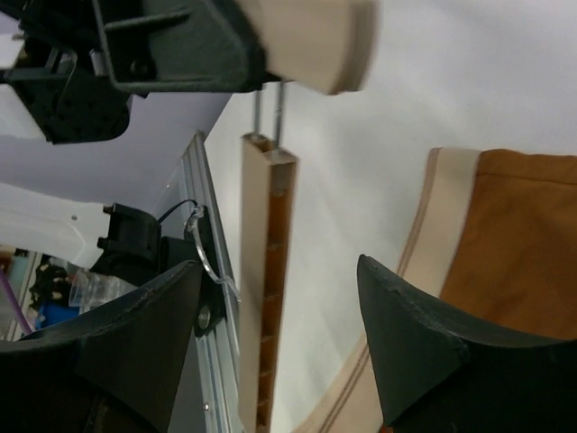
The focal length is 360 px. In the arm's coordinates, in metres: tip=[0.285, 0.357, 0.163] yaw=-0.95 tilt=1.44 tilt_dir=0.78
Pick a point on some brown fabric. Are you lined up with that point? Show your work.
Brown fabric: pixel (511, 277)
Going straight down, the gripper lands at: (277, 265)
Gap right in the image ~ 0.046 m
Gap up in the image ~ 0.010 m, after correcting for the viewing angle (in raw pixels, the point is below the landing spot)
Image right, in the arm's axes = (cos(yaw), sin(yaw)) = (cos(-0.95), sin(-0.95)) = (0.582, -0.813)
Image up, in the arm's axes = (-sin(yaw), cos(yaw)) = (0.813, 0.582)
Move = gap right * image right + gap up * image up = 0.046 * (0.582, -0.813) + 0.010 * (0.813, 0.582) = (0.035, -0.032) m
Target = tip + move = (0.285, 0.357) + (0.035, -0.032) = (0.320, 0.325) m
Distance to move = sqrt(0.035**2 + (-0.032)**2) = 0.047 m
Lined up (within 0.02 m)? 0.047 >= 0.02, so no
